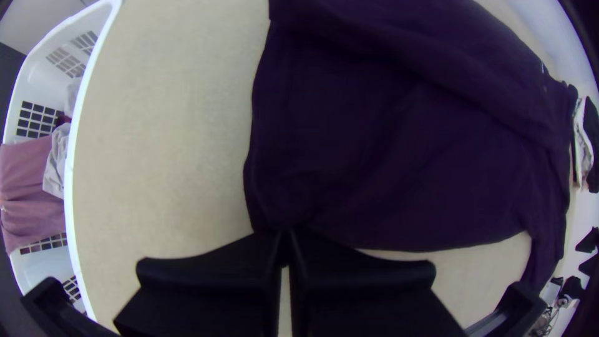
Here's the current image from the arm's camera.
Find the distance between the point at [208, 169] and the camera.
Somewhere near 5.0in.
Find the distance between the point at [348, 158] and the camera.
Somewhere near 4.9in.
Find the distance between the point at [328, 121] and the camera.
Somewhere near 4.9in.
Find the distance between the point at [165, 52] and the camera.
Somewhere near 5.0in.
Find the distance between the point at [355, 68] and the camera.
Somewhere near 4.9in.
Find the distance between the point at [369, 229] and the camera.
Somewhere near 5.0in.
